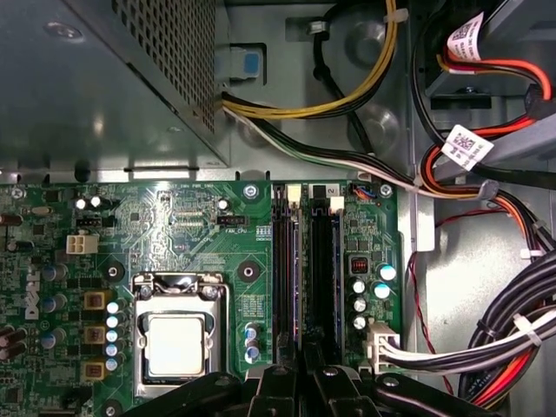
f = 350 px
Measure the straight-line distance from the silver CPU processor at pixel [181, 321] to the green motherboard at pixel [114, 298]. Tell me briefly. Close to 4.0 centimeters.
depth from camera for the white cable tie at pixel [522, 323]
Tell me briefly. 12.7 centimeters from the camera.
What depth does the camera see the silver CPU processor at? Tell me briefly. Roughly 18.0 centimeters.
